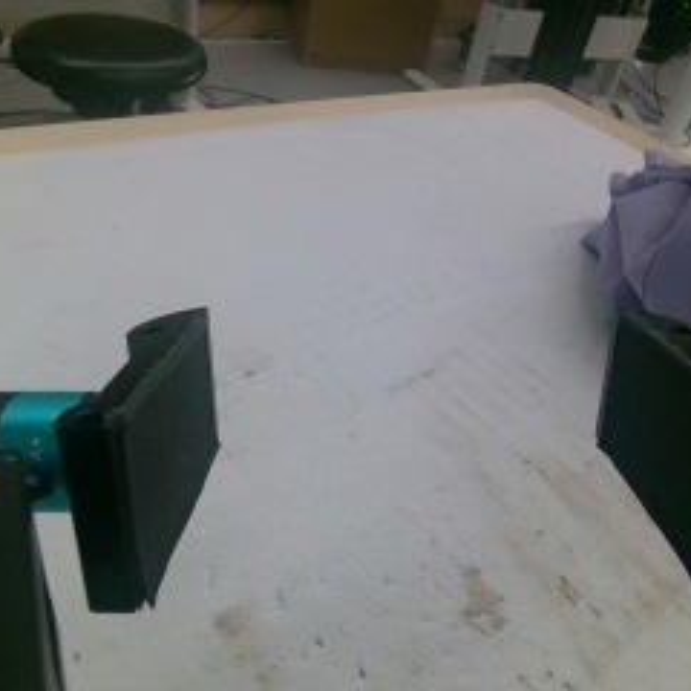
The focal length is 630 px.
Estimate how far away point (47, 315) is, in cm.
25.4
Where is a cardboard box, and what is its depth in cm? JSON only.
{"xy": [352, 35], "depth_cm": 241.2}
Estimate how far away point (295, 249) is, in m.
0.32
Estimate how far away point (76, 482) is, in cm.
7.3
